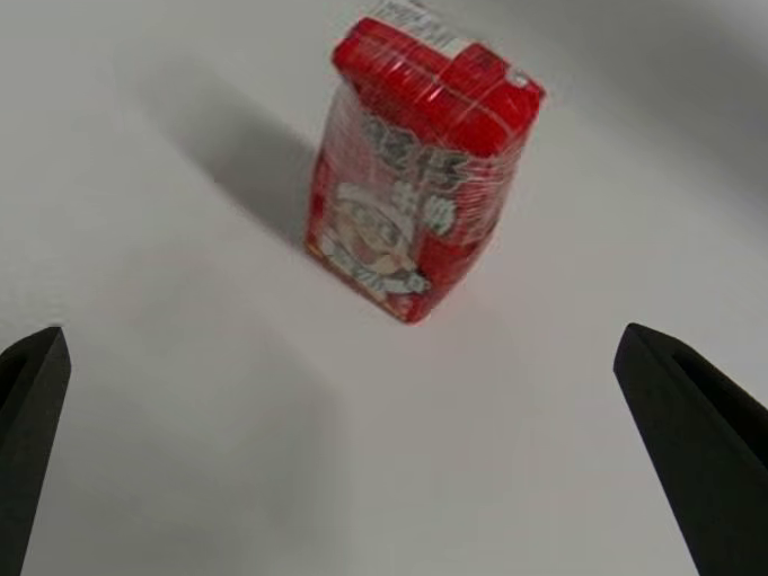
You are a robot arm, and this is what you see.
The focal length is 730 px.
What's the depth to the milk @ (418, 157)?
17.6 cm
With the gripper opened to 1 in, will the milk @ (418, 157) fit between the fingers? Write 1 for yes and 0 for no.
0
